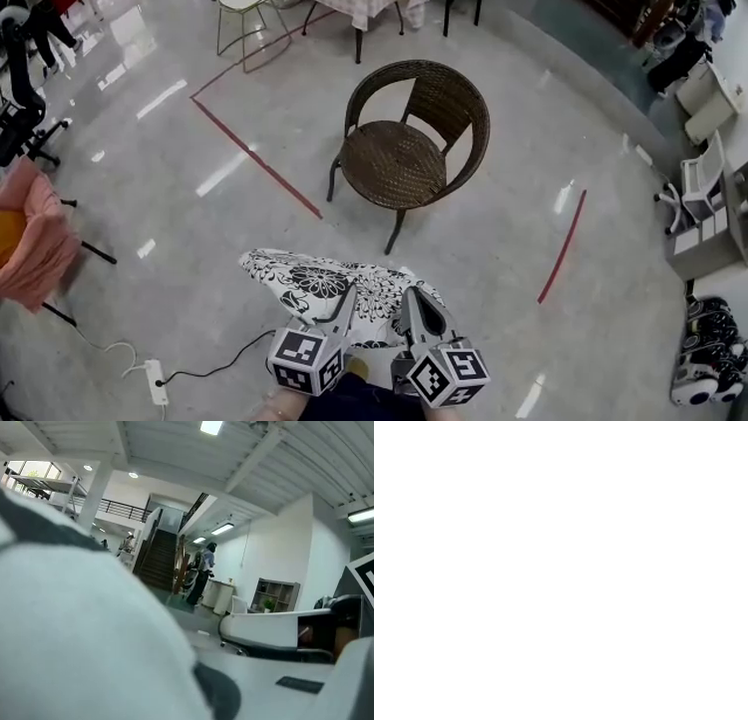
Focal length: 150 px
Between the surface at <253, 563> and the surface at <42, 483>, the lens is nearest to the surface at <42, 483>.
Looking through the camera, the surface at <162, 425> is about 5 feet away.
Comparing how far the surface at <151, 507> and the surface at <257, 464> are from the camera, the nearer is the surface at <257, 464>.
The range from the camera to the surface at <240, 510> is 12 feet.
